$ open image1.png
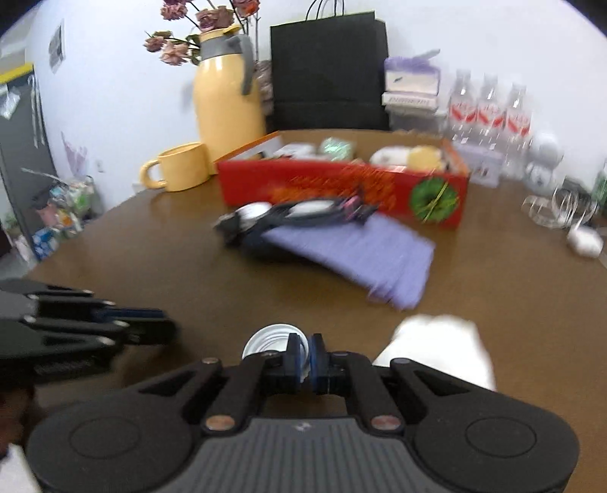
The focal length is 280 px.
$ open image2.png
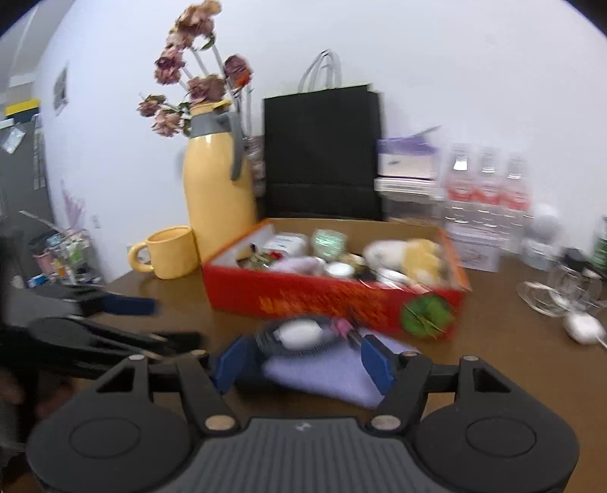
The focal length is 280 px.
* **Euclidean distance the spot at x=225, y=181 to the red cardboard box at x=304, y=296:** 10.9 inches
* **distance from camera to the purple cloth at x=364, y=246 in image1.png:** 9.1 inches
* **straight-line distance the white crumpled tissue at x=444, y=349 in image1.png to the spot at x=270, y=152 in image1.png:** 17.5 inches
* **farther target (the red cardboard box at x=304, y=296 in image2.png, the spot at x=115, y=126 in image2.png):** the spot at x=115, y=126 in image2.png
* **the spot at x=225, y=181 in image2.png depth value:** 18.4 inches
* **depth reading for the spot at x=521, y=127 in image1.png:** 15.0 inches
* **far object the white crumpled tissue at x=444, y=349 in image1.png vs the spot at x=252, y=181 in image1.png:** the spot at x=252, y=181 in image1.png
